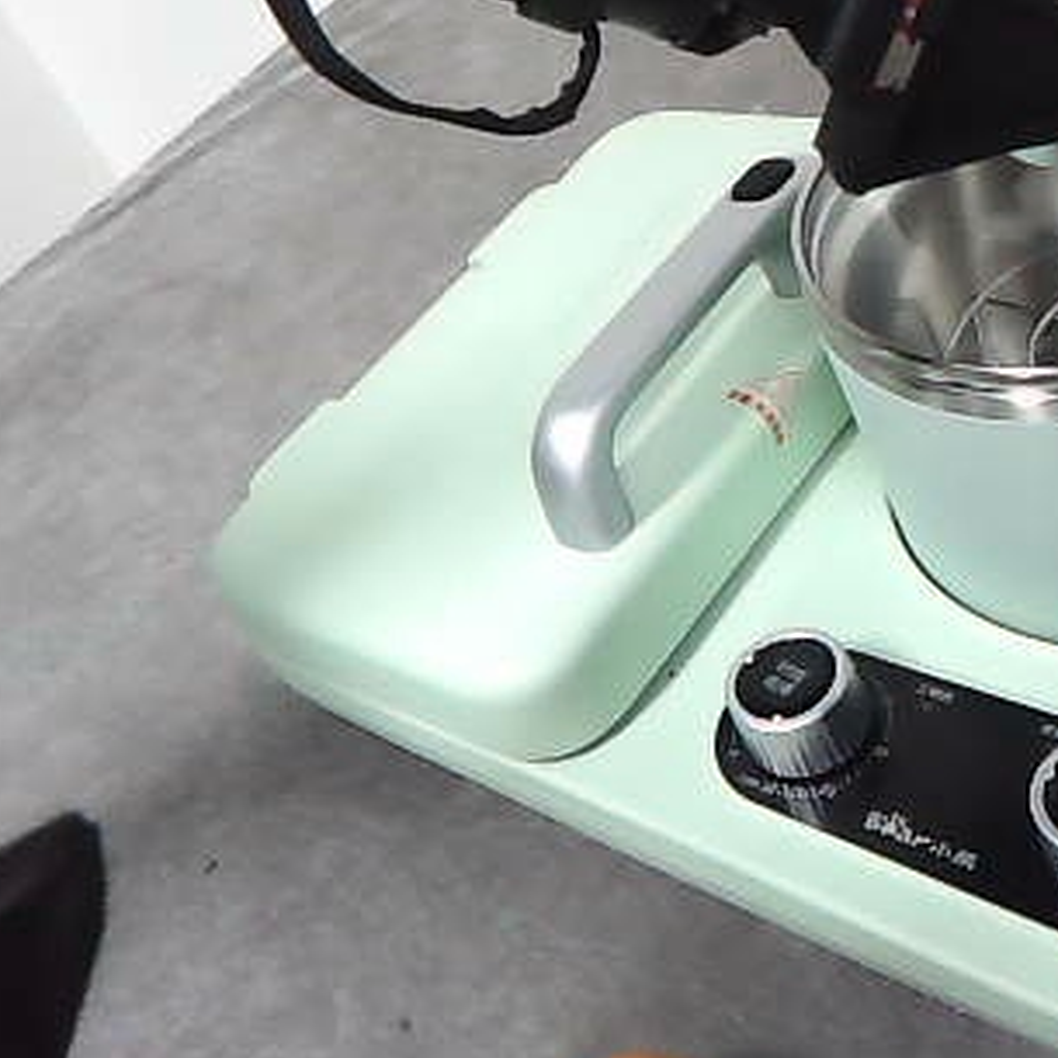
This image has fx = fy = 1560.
> Am I right that the knob near [799, 698] is wider than 2 cm?
yes
> Where along the depth axis is the knob near [799, 698], counting from the camera? [cm] Leave out the unit.
38.2
